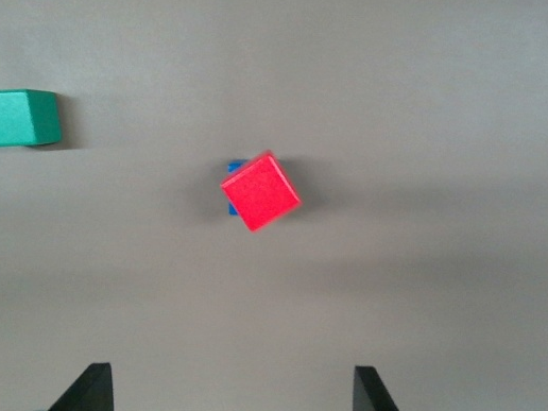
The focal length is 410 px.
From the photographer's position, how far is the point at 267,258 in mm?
444

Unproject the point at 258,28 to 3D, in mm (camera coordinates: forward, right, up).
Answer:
(400, -15, 169)

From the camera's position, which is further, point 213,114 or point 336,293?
point 336,293

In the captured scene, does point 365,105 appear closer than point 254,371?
Yes

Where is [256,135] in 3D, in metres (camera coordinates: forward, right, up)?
(0.419, -0.018, 0.070)

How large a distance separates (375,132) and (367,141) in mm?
12

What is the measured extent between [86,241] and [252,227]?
0.206m

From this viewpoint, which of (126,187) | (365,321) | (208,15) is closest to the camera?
(208,15)

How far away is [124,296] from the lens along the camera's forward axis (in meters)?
0.451

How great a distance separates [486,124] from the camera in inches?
16.51

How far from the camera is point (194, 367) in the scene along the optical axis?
1.536ft

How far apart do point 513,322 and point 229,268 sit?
12.81 inches

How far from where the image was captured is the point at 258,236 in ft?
1.440

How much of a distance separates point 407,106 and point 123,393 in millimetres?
452

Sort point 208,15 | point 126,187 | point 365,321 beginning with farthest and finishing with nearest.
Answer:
point 365,321 → point 126,187 → point 208,15

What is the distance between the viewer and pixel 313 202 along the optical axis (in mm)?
433

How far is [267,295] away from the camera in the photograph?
0.452 meters

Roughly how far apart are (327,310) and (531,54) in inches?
12.90

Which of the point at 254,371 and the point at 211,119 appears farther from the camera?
the point at 254,371

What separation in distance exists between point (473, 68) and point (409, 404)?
14.89 inches

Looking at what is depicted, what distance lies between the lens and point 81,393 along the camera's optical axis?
12.2 cm

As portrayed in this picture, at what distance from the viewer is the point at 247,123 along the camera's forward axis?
41.7 centimetres

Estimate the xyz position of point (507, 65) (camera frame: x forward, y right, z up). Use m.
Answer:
(0.409, 0.227, 0.136)
